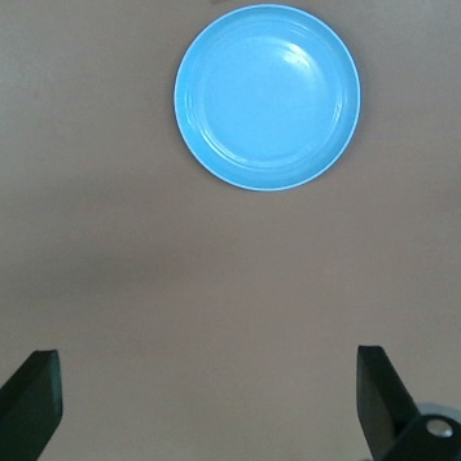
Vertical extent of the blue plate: 0.8 inches.
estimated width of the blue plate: 7.7 inches.
